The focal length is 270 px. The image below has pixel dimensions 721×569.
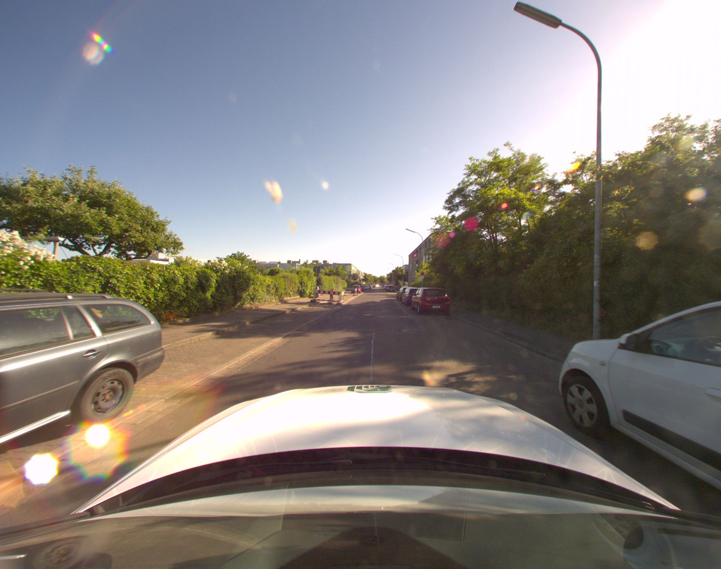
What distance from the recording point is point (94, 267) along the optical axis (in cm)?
625

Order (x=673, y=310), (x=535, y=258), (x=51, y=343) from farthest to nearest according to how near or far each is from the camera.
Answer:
(x=535, y=258), (x=51, y=343), (x=673, y=310)

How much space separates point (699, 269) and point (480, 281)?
1056 centimetres

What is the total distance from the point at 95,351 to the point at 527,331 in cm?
1043

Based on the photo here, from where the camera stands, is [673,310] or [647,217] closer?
[673,310]

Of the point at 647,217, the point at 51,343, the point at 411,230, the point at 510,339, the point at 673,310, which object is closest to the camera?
the point at 673,310

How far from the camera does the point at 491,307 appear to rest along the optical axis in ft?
47.3

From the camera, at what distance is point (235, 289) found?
12765 millimetres

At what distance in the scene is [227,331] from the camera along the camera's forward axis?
8.78 meters

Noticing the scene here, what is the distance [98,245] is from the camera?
9803 millimetres

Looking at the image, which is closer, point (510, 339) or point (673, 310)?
point (673, 310)

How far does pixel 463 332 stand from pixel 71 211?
490 inches

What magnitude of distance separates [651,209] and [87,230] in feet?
51.2

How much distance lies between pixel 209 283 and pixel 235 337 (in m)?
3.77

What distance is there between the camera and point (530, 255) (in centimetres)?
1302

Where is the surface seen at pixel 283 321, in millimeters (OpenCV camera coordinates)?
(-3532, 1648, 11580)

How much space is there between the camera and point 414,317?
13.2 meters

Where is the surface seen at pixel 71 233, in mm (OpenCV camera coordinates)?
(-8835, -1479, 8107)

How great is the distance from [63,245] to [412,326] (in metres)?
11.9

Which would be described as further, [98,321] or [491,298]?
[491,298]

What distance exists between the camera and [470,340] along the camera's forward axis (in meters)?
7.84

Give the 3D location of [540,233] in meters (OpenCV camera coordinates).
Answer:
(8.75, -2.43, 13.49)

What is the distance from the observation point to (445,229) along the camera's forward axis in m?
26.3
